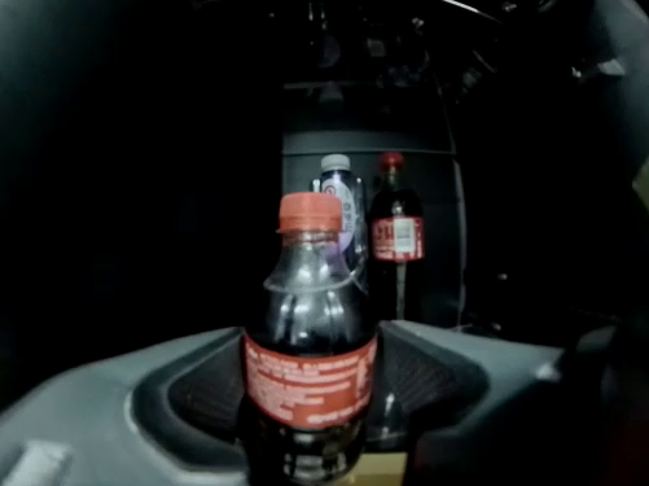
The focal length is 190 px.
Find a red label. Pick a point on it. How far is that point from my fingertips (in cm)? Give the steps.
Where the fingertips would meet: at (323, 319), depth ≈ 11.0 cm
Red label: at (397, 236), depth ≈ 20.8 cm
Forward = object depth − fingertip depth = 20.8 − 11.0 = 9.8 cm
Right of the fingertips ≈ 9.0 cm
Down from the fingertips ≈ -4.6 cm
Straight-line distance = √(forward² + right² + down²) = √(9.8² + 9.0² + (-4.6)²) = 14.1 cm
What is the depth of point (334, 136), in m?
0.289
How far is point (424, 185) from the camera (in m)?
0.272
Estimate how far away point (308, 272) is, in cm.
7.9
